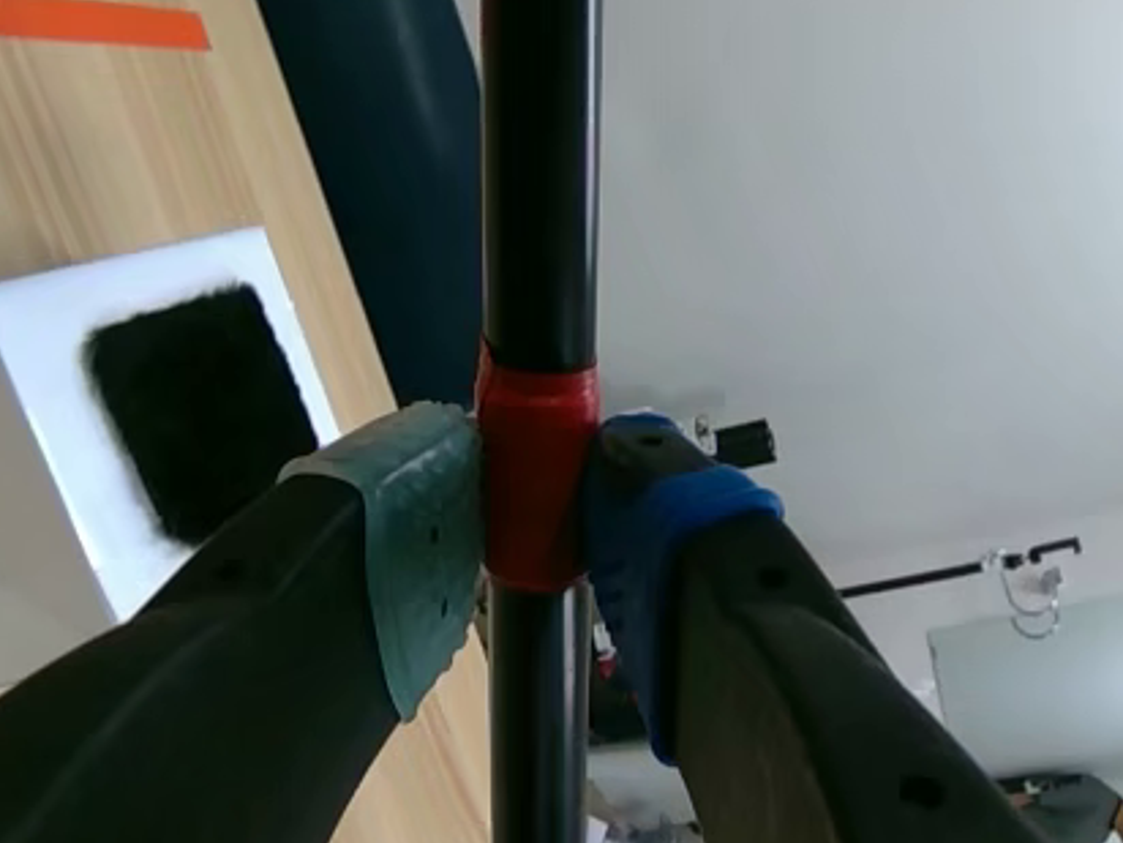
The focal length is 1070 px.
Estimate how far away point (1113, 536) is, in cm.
242.8
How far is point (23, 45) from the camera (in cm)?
43.0
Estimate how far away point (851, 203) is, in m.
1.71
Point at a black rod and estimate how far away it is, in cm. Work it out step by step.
Position in the image: (541, 658)
Endpoints: (494, 833), (584, 833)
Apparent size = 584 - 494 = 90 px
Real size ≈ 1.1 cm
Depth = focal length × real size / apparent size = 1070 × 1.1 / 90 = 13.1 cm
